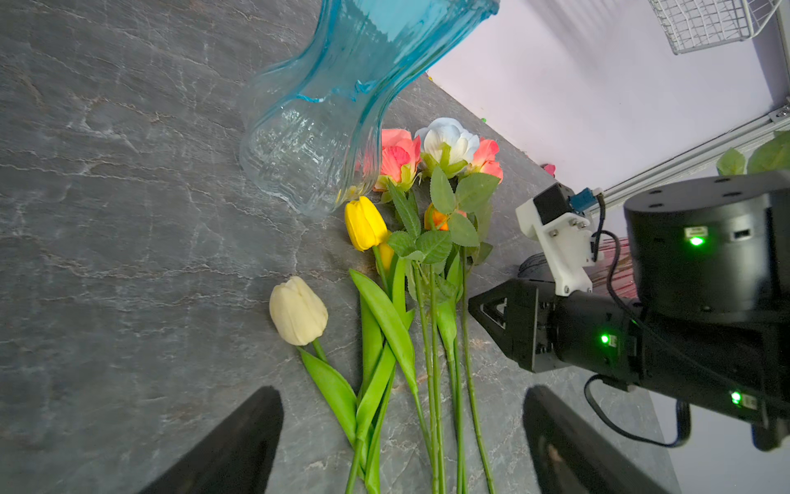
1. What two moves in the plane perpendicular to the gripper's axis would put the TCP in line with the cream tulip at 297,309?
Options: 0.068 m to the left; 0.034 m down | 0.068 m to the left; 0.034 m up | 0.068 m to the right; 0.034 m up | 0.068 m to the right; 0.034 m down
0.068 m to the left; 0.034 m down
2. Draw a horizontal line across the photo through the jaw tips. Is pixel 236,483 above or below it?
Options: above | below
below
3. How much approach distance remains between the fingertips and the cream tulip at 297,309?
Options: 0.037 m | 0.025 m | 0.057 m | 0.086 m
0.086 m
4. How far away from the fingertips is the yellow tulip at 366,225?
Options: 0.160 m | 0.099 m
0.160 m
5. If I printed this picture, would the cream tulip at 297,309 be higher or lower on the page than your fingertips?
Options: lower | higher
higher
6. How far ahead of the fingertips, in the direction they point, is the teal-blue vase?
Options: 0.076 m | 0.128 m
0.128 m
